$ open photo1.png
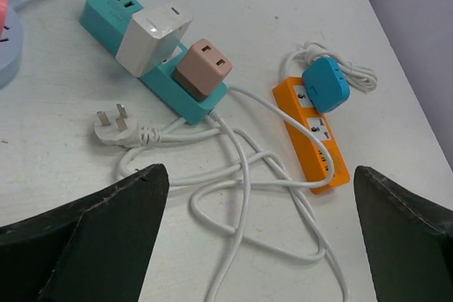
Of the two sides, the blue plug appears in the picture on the right.
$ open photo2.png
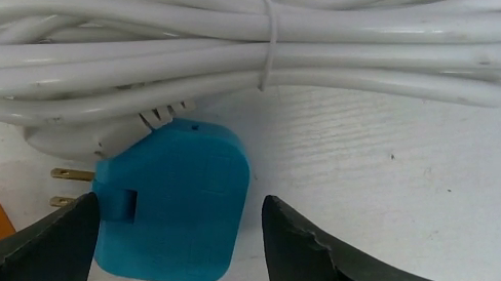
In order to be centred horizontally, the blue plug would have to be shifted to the right.
